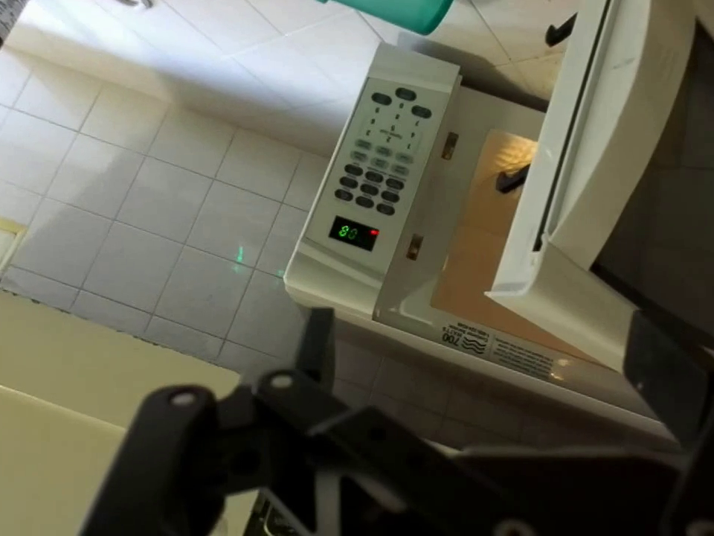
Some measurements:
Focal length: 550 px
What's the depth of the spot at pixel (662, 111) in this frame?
Approximately 20.9 centimetres.
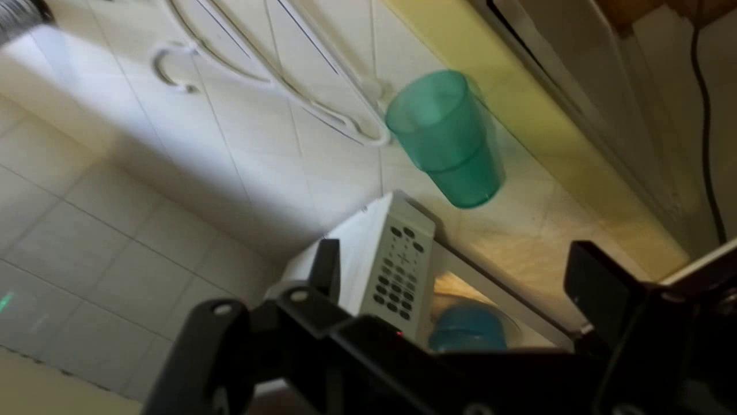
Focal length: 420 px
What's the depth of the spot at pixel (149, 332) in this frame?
Approximately 61.5 centimetres.
